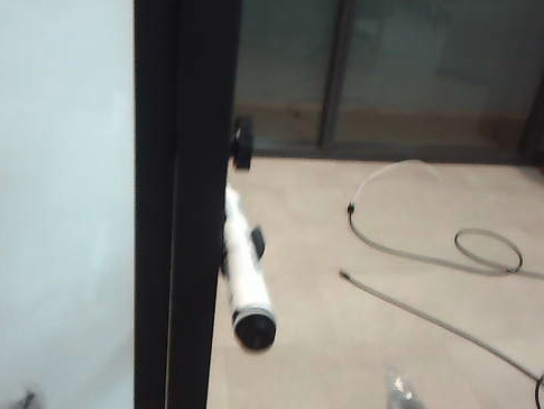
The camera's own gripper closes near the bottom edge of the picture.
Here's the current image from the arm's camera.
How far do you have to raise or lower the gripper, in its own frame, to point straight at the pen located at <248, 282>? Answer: Move the gripper 4.7 centimeters down.
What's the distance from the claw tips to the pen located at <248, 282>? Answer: Around 9.9 centimeters to the pen located at <248, 282>.
